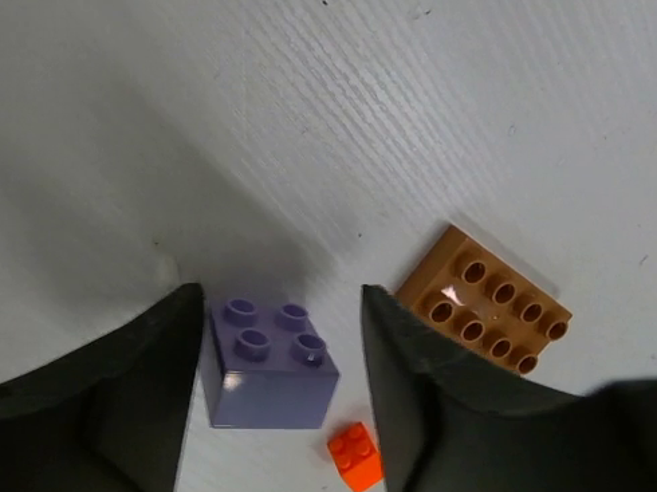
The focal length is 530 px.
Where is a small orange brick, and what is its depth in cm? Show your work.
Location: (355, 457)
Edges: (342, 432), (371, 486)
Apparent size = √((371 − 342)² + (486 − 432)²) = 61 px
Real size ≈ 2.1 cm
Depth = focal length × real size ÷ apparent size = 530 × 2.1 ÷ 61 = 18.2 cm
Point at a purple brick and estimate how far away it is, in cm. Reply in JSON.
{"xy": [270, 372], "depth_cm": 12.8}
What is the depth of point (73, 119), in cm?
12.2
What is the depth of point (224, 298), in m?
0.154
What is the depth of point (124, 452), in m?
0.083
